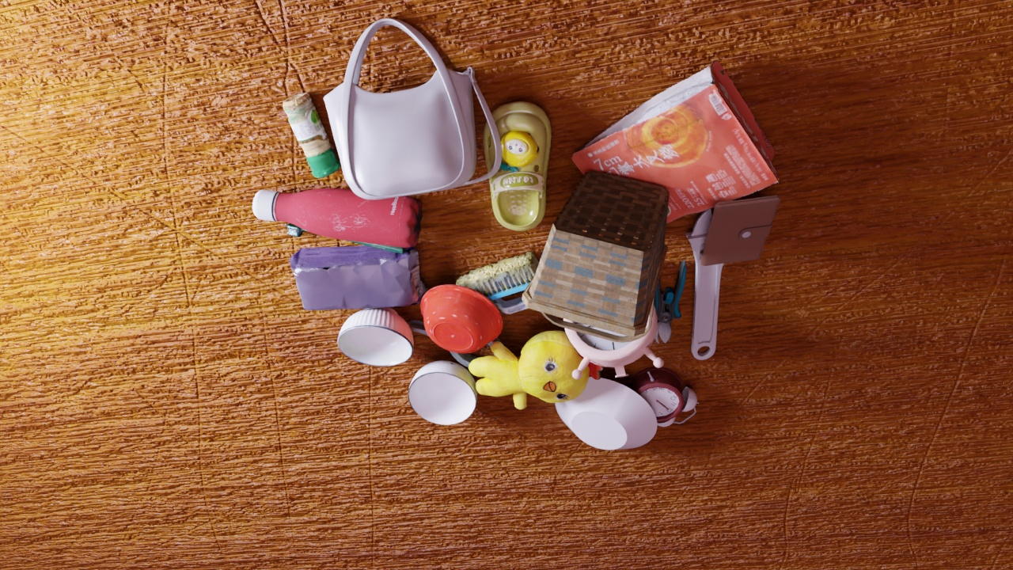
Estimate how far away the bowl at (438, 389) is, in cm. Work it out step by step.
Opposite edges: (407, 394), (477, 394)
Actual size across the view ≈ 11.6 cm
Size in the image = 477 - 407 = 70 px
Focal length ≈ 730 px
Distance = focal length · actual size / size in the image = 730 · 11.6 / 70 = 121.0 cm
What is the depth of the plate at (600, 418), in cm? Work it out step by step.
Opposite edges: (557, 414), (654, 414)
Actual size across the view ≈ 15.9 cm
Size in the image = 654 - 557 = 97 px
Distance = focal length · actual size / size in the image = 730 · 15.9 / 97 = 119.7 cm
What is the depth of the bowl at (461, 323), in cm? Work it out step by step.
Opposite edges: (422, 318), (502, 318)
Actual size across the view ≈ 12.0 cm
Size in the image = 502 - 422 = 80 px
Distance = focal length · actual size / size in the image = 730 · 12.0 / 80 = 109.5 cm
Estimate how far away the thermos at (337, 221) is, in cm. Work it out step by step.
Opposite edges: (252, 203), (419, 224)
Actual size across the view ≈ 24.0 cm
Size in the image = √((419 - 252)² + (224 - 203)²) = 168 px
Distance = focal length · actual size / size in the image = 730 · 24.0 / 168 = 104.3 cm
